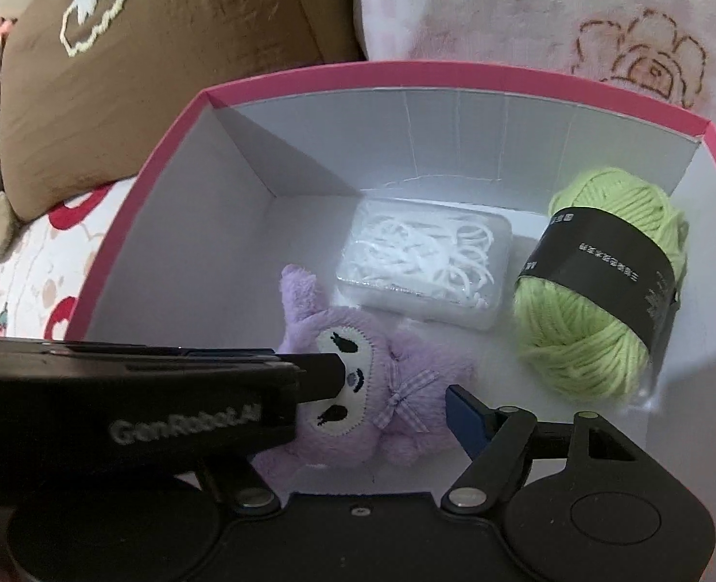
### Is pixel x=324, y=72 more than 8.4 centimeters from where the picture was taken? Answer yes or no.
yes

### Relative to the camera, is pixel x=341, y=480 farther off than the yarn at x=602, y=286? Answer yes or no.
yes

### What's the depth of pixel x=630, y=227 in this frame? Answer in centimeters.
12.3

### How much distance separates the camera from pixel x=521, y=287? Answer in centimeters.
15.7

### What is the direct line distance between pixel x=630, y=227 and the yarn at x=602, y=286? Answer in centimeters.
3.3

